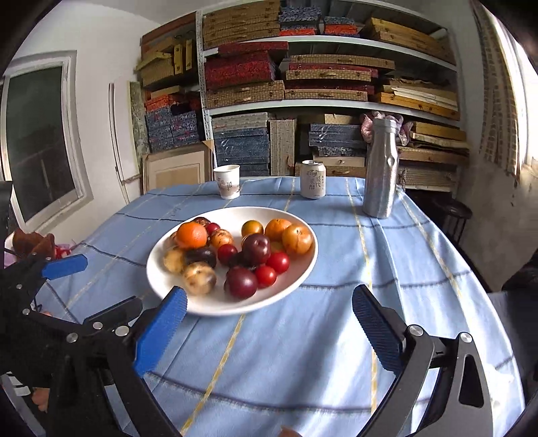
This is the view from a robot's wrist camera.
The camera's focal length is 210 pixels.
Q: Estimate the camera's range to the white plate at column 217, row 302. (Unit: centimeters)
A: 23.6 cm
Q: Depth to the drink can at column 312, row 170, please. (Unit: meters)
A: 0.471 m
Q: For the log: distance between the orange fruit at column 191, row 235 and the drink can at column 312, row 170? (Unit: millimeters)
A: 327 mm
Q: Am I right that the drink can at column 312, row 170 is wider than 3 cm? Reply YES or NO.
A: YES
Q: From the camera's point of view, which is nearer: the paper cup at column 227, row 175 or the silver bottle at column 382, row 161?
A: the silver bottle
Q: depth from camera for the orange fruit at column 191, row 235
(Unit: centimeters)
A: 26.5 cm
